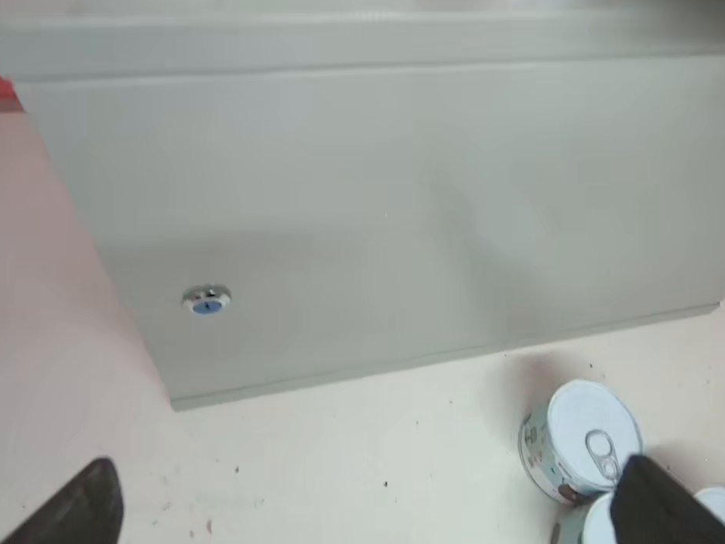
> Taking depth into account, what's the distance between the spot at pixel (145, 259) and the small round lock located at (206, 298)?
51 millimetres
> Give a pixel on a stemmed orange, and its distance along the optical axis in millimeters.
stemmed orange not found
